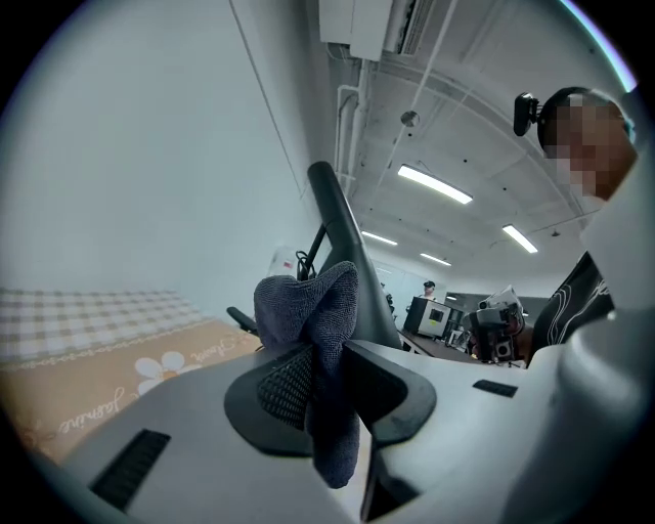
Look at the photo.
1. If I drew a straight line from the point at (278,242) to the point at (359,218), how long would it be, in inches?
154.8 in
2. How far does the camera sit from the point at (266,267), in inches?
73.1 in
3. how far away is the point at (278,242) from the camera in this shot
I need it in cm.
199.3 cm
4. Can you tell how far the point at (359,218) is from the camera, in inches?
206.0 in
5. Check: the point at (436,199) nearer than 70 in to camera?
No
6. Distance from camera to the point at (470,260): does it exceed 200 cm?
Yes
